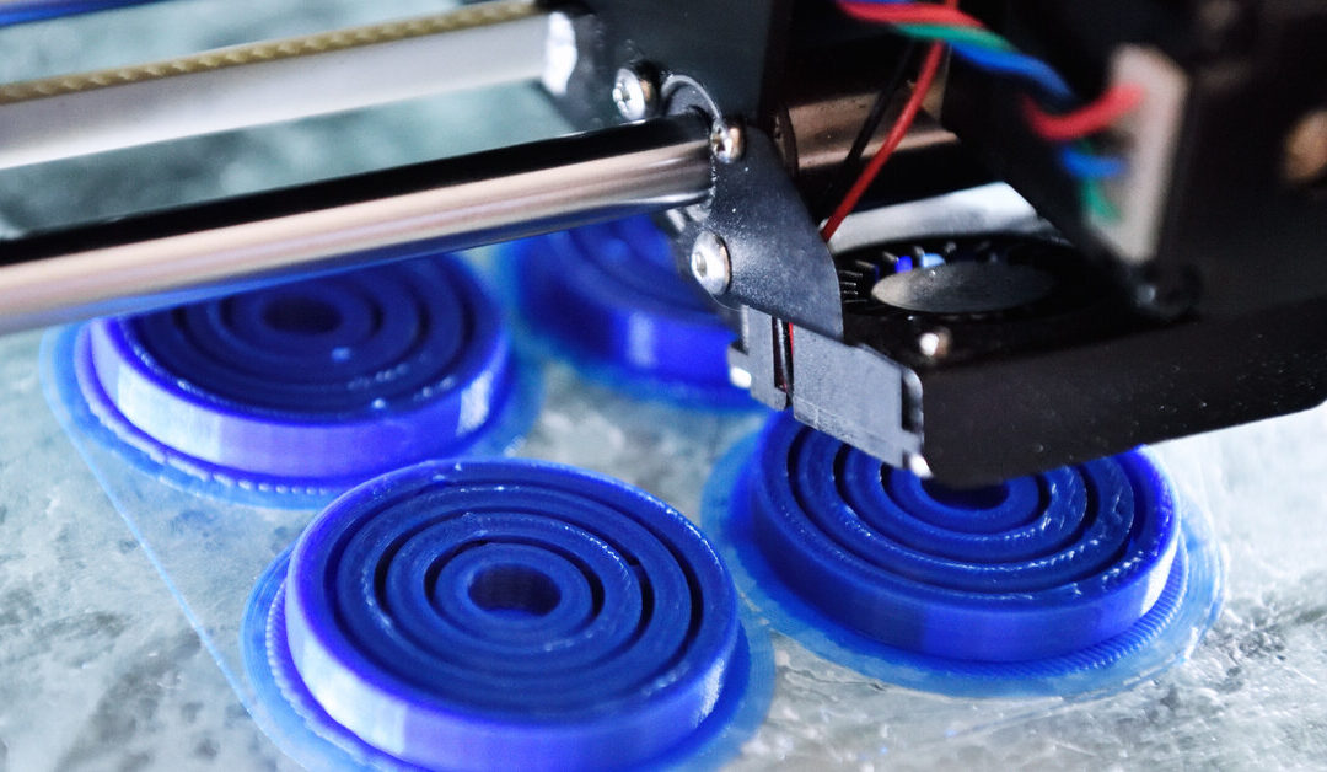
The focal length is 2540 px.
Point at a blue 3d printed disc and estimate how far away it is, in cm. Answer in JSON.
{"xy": [503, 623], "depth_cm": 22.8}
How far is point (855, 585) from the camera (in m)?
0.239
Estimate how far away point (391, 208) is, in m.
0.230
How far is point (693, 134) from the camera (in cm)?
23.5
